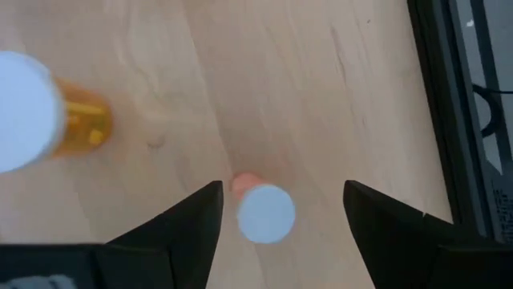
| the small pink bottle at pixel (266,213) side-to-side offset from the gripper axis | Left: 0.3 in |
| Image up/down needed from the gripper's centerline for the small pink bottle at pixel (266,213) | Down |
